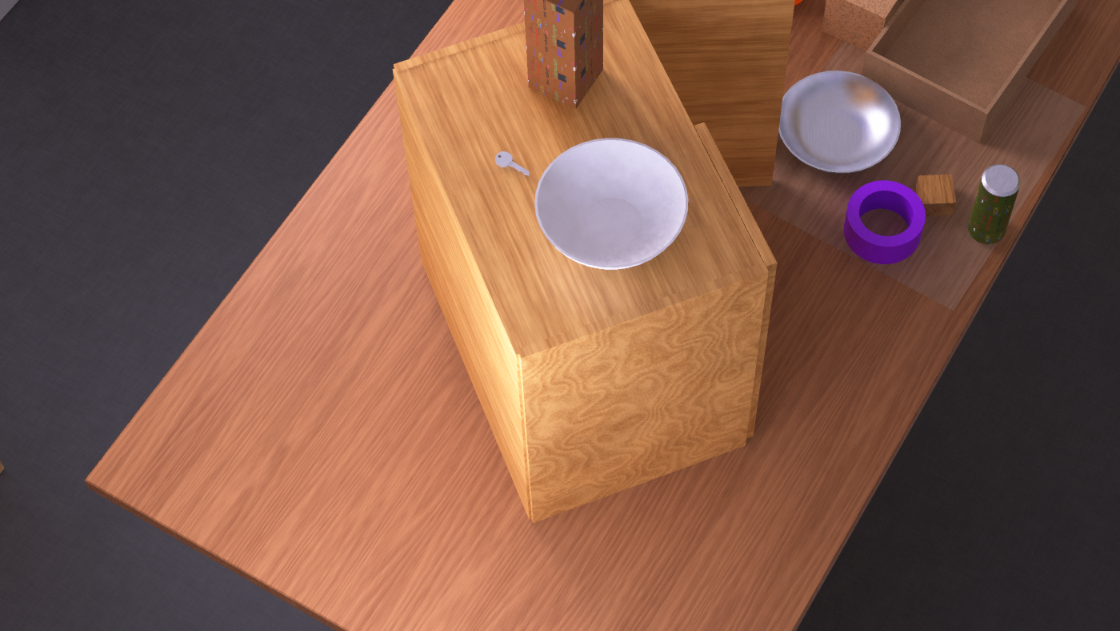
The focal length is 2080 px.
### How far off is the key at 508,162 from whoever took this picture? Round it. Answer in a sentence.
The photo places the key at 508,162 at a depth of 8 feet.

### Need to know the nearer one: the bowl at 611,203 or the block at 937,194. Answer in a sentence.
Of the bowl at 611,203 and the block at 937,194, the shallower in depth is the bowl.

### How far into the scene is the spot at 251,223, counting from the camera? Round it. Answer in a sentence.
The depth of the spot at 251,223 is 13 feet.

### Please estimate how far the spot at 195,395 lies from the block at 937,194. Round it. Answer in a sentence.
Between the spot at 195,395 and the block at 937,194, the distance is 4 feet.

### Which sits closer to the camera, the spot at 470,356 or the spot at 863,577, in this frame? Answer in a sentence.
In the depth comparison of the spot at 470,356 and the spot at 863,577, the closer one is the spot at 470,356.

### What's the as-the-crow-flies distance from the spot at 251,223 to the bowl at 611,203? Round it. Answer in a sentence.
A straight line from the spot at 251,223 to the bowl at 611,203 would be 5 feet long.

